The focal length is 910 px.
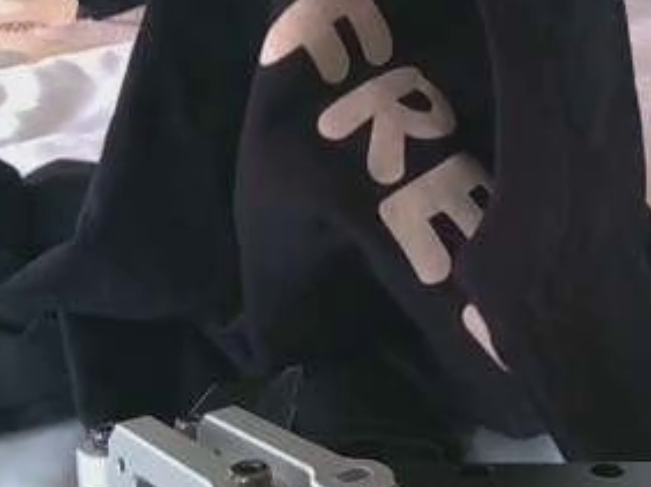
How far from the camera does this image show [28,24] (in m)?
3.864

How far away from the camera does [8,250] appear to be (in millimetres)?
396

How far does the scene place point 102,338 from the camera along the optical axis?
340mm

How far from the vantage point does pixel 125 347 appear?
340 millimetres

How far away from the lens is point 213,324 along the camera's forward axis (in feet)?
1.102
